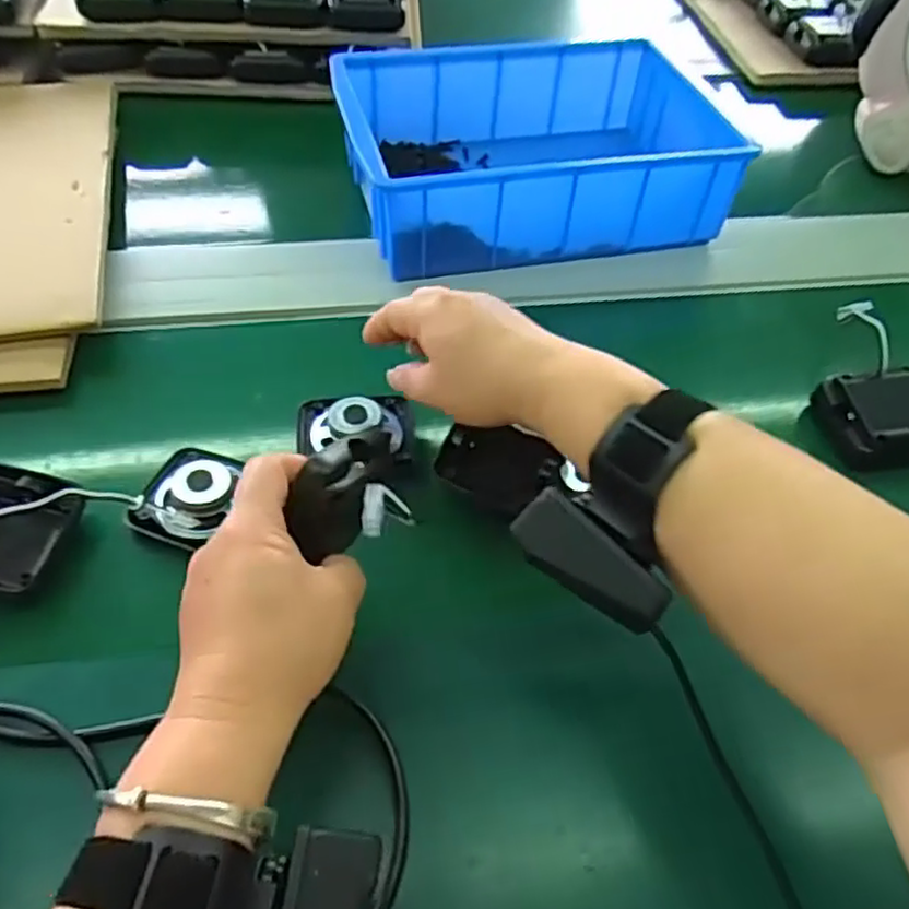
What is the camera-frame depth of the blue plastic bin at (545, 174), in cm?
62.6
